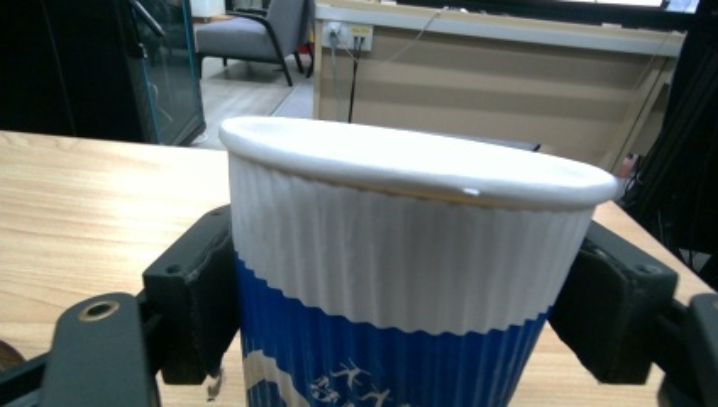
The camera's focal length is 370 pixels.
1. Is the surface at (683, 48) more than 2 ft from where the picture was taken?
Yes
2. Is the surface at (649, 38) more than 1.9 ft from where the picture was taken?
Yes
3. Is the surface at (46, 153) more than 0.7 ft from where the picture was taken?
Yes
4. Is the surface at (112, 116) more than 2 ft from where the picture was taken?
Yes
5. Is the surface at (263, 109) more than 20 ft from where the picture was taken?
No
6. Is the surface at (275, 87) more than 7 ft from where the picture was taken?
Yes
7. Tell me the distance from the viewpoint to the surface at (229, 111).
7.8 ft
